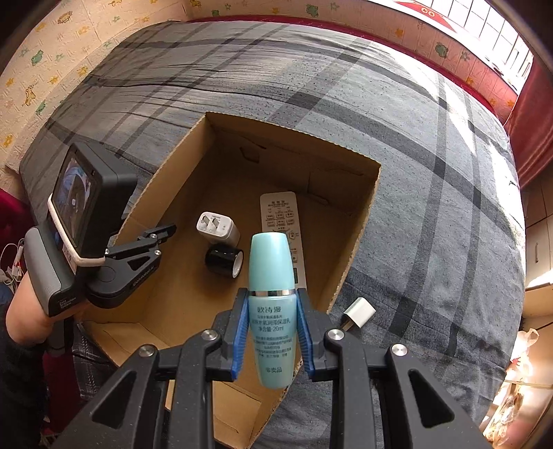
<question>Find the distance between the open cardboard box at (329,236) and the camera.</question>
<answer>About 0.277 m.</answer>
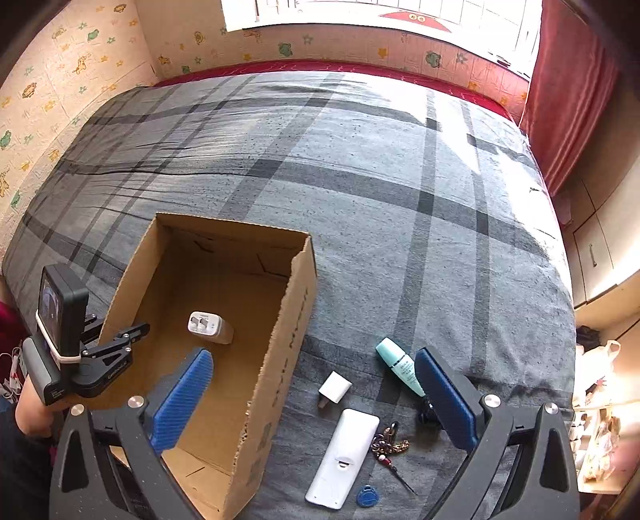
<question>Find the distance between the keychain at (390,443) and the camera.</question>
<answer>About 0.237 m.</answer>
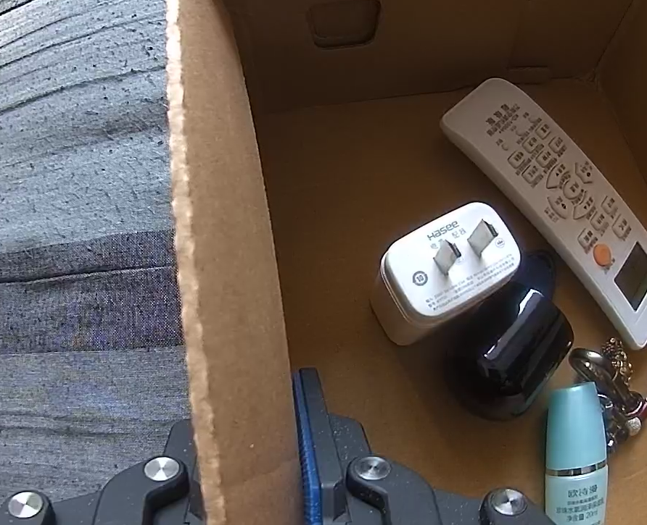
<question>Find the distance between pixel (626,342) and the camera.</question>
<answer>About 0.162 m.</answer>
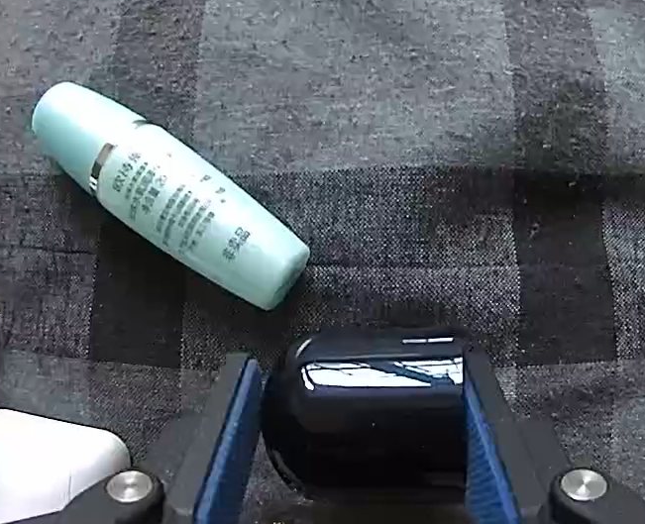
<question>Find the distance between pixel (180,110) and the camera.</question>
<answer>About 0.166 m.</answer>
